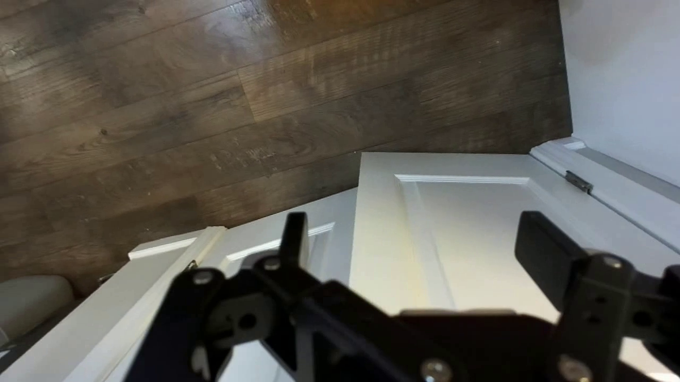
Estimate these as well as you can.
(1) In this picture, how far from the camera is the surface at [138, 258]? Report lengths in cm. Leave out the unit.
Solution: 118.3
(2) camera to the surface at [315, 179] distance pls
Report lengths in cm. Leave out the unit.
Solution: 115.6
(3) Range to the surface at [270, 50]? Report lengths in cm. Leave out the unit.
Solution: 104.3
(4) At what distance from the camera does the surface at [26, 281] appear? Report lengths in cm. Leave out the unit.
Solution: 126.1
(5) What is the true 3D distance from the surface at [270, 50] to the surface at [57, 217]? Report lengths in cm. Leave out the unit.
Solution: 88.6
(6) What is the distance between the camera and the surface at [101, 189]? Report lengths in cm. Leave out the unit.
Solution: 121.2
(7) Is the gap between the camera and the surface at [57, 217] smaller than 90 cm? Return a boolean.
Solution: false
